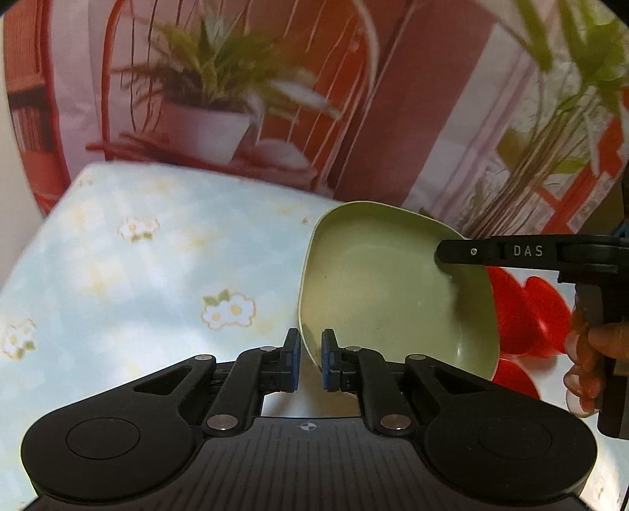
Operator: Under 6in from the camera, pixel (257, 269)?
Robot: no
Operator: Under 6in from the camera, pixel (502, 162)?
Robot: no
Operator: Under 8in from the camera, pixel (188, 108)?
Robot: no
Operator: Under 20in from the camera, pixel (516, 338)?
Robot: yes
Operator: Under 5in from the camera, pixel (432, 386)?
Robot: yes
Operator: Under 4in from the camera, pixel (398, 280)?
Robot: no
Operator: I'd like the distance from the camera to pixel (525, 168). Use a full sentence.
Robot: From the lens, pixel (525, 168) is about 13.7in away.
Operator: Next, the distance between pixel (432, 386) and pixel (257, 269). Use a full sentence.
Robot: A straight line from pixel (432, 386) to pixel (257, 269) would be 8.6in long.
